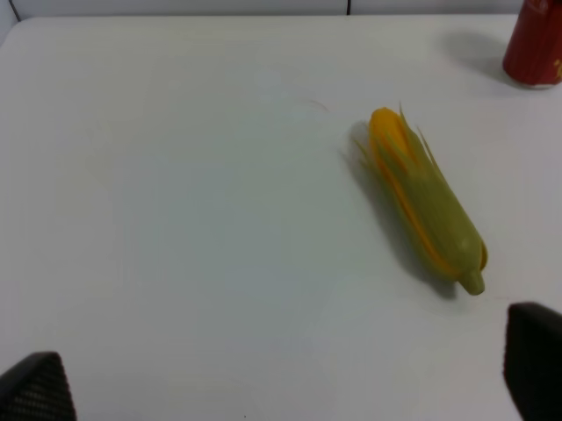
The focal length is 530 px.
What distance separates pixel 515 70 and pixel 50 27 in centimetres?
53.7

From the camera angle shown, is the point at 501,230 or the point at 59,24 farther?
the point at 59,24

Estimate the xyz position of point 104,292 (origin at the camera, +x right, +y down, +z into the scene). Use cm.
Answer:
(-13.9, 6.0, 41.0)

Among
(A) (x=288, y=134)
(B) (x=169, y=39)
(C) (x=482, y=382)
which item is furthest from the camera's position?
(B) (x=169, y=39)

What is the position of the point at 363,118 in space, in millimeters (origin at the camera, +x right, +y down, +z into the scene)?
(80, -98, 550)

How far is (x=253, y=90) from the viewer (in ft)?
1.88

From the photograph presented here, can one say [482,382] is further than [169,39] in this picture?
No

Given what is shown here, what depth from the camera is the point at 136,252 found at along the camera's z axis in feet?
1.43

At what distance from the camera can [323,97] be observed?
0.57 m

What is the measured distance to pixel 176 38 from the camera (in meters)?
0.64

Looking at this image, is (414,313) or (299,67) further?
(299,67)

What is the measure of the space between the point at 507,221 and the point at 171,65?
38.7cm

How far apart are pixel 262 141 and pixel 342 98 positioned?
0.11 m

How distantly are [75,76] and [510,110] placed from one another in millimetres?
465

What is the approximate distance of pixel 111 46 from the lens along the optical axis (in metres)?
0.62

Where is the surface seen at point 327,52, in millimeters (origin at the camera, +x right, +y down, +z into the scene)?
(49, -189, 624)

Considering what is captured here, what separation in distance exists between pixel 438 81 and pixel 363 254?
0.853ft

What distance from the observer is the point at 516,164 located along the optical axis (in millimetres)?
513

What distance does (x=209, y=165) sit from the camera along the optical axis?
1.643ft

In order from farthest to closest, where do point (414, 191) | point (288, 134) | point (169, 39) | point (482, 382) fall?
point (169, 39), point (288, 134), point (414, 191), point (482, 382)

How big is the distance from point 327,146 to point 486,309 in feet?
0.69

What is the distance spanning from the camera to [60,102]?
21.74 inches

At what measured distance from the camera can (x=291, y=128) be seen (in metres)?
0.54
